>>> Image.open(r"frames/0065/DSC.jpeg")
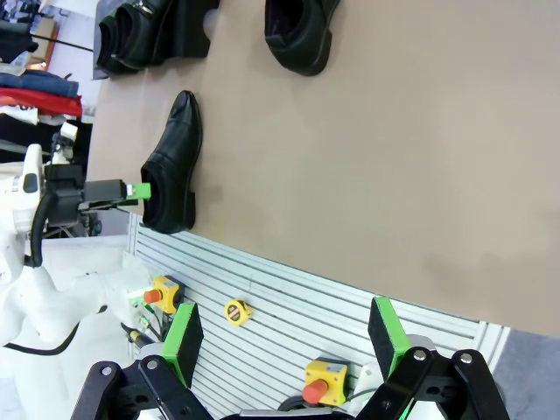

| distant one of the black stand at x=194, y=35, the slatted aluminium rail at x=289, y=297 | The slatted aluminium rail |
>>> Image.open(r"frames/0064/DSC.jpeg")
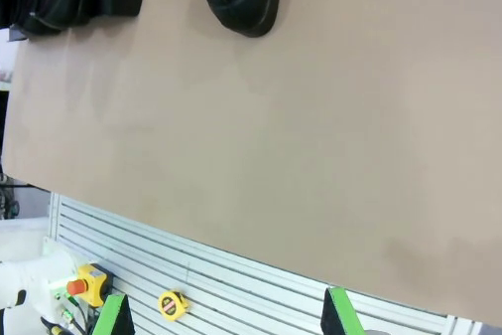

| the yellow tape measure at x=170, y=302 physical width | 6.2cm |
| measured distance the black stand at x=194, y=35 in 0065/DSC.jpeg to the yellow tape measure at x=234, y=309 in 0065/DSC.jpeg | 59.2cm |
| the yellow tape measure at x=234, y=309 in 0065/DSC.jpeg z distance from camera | 70.1cm |
